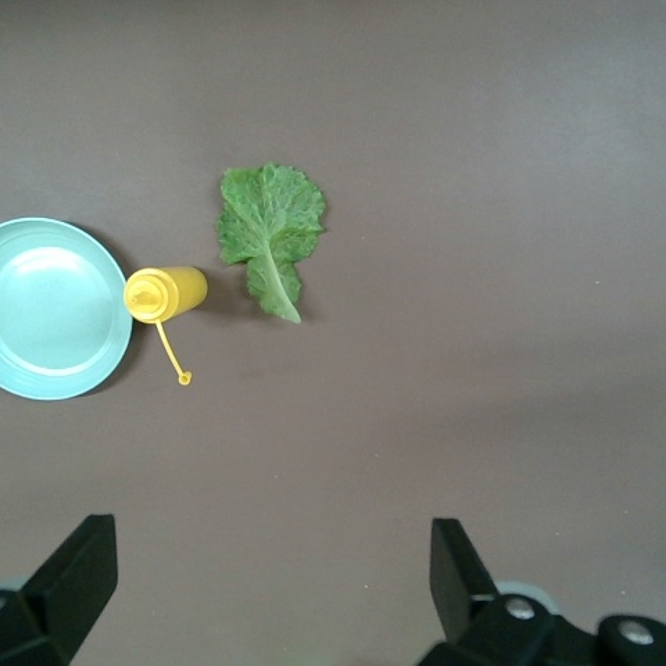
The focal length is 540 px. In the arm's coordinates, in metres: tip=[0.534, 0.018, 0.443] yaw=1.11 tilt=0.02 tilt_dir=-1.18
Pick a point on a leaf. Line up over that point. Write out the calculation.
Leaf: pixel (269, 222)
Where the gripper would land: (306, 336)
Offset right in the image ≈ -0.036 m
Offset up in the image ≈ 0.125 m
Image right, in the arm's axes = (cos(yaw), sin(yaw)) = (cos(1.11), sin(1.11)) = (0.445, 0.896)
Image up, in the arm's axes = (-sin(yaw), cos(yaw)) = (-0.896, 0.445)
Move = offset right * image right + offset up * image up = -0.036 * (0.445, 0.896) + 0.125 * (-0.896, 0.445) = (-0.128, 0.023) m
Goal = tip + move = (0.534, 0.018) + (-0.128, 0.023) = (0.406, 0.041) m
Distance to move = sqrt((-0.128)^2 + 0.023^2) = 0.130 m
Lined up already (within 0.02 m)? 0.130 >= 0.02, so no
